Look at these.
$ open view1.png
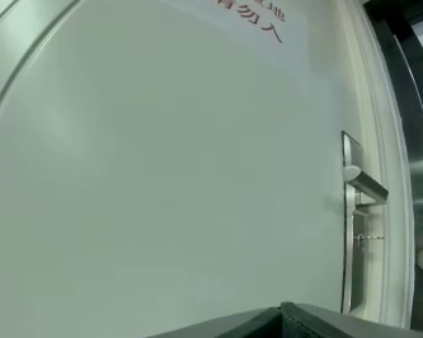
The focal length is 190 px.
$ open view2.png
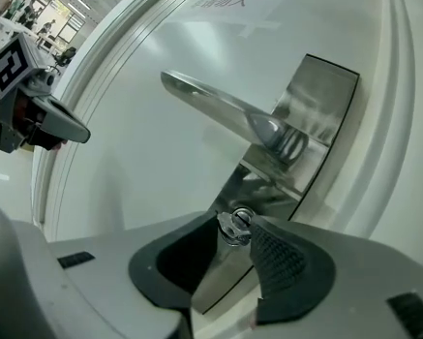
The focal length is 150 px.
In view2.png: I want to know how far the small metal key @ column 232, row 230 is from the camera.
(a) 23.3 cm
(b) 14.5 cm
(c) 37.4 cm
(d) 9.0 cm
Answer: (b)
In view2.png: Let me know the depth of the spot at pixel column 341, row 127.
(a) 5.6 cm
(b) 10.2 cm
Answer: (b)
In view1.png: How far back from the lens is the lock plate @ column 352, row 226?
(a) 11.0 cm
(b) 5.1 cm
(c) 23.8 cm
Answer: (c)
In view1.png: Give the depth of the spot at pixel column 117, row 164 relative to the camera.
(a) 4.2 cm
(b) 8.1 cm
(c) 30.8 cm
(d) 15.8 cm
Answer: (d)
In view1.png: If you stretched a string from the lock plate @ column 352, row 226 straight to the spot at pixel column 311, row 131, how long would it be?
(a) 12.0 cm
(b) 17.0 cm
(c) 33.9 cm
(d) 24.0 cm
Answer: (b)
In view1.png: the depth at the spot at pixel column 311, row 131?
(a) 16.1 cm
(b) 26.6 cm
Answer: (b)
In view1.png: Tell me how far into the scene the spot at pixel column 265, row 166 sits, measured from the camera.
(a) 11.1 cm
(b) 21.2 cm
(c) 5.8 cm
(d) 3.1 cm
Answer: (b)
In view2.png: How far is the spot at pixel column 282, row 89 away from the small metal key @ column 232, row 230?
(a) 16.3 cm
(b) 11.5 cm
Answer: (a)
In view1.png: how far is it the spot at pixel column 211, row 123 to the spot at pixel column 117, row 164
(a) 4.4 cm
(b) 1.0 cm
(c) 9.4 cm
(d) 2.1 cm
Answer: (c)
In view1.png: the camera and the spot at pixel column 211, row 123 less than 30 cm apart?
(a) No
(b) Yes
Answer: (b)
